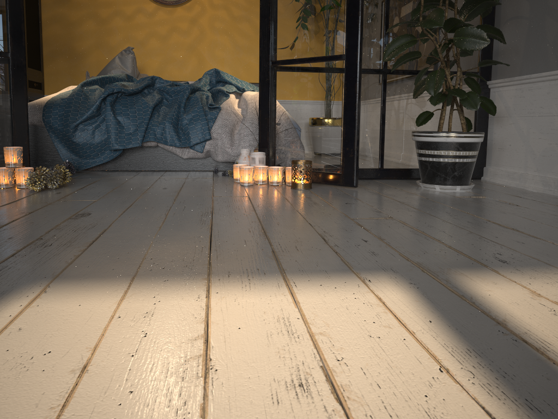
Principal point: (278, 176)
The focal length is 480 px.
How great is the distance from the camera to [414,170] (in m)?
2.91

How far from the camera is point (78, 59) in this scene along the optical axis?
5.10 m

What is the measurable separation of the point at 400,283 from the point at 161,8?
4.87m

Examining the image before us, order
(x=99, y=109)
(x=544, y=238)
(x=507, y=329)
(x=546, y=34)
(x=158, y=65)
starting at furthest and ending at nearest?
1. (x=158, y=65)
2. (x=99, y=109)
3. (x=546, y=34)
4. (x=544, y=238)
5. (x=507, y=329)

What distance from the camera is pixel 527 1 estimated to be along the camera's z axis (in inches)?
101

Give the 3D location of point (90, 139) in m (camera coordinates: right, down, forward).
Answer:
(-1.18, -0.23, 3.01)

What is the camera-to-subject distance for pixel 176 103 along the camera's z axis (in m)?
3.22

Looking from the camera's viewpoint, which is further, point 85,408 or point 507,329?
point 507,329

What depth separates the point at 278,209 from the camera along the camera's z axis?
5.95ft

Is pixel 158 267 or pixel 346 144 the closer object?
pixel 158 267

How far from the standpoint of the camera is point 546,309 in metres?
0.85

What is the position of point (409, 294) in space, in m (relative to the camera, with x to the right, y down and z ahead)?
(0.25, 0.23, 0.93)

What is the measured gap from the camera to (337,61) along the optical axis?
2443 mm

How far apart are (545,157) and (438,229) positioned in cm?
129

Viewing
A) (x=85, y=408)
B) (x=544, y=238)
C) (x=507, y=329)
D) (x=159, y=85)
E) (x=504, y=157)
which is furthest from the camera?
(x=159, y=85)

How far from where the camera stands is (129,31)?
5.13 meters

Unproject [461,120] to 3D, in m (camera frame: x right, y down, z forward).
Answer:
(0.93, -0.29, 2.46)

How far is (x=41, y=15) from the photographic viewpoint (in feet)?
16.3

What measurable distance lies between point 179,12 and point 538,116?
3891 mm

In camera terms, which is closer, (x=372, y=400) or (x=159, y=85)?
(x=372, y=400)

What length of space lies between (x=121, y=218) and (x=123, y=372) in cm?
105

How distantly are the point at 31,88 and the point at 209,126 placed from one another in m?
2.62

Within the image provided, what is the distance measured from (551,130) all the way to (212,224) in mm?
1817
